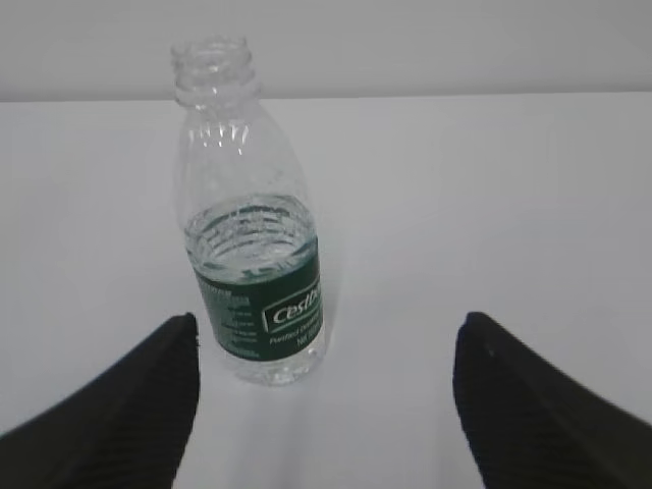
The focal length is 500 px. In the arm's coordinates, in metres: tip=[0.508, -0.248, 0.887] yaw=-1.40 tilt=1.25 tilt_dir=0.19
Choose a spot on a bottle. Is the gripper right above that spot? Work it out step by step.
Bottle: pixel (255, 255)
Spot straight below the gripper: below the picture
Offset right in the picture ≈ -0.031 m
Offset up in the picture ≈ 0.077 m
Picture right, in the arm's axes = (cos(yaw), sin(yaw)) = (cos(-1.40), sin(-1.40)) = (0.170, -0.985)
Picture up, in the arm's axes = (-sin(yaw), cos(yaw)) = (0.985, 0.170)
Move = offset right × picture right + offset up × picture up = -0.031 × (0.170, -0.985) + 0.077 × (0.985, 0.170) = (0.071, 0.044) m
New position = tip + move = (0.508, -0.248) + (0.071, 0.044) = (0.579, -0.204) m
Distance to move = √(0.071² + 0.044²) = 0.084 m
Lined up (within 0.02 m)? 0.084 ≥ 0.02, so no
